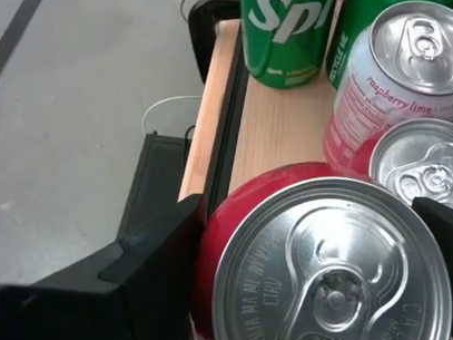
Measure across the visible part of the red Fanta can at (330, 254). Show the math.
Actual size ≈ 5.7 cm
Edges: (199, 254), (442, 254)
Apparent size = 442 − 199 = 243 px
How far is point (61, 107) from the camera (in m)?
1.273
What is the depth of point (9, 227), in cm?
110.0
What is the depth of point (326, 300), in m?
0.077
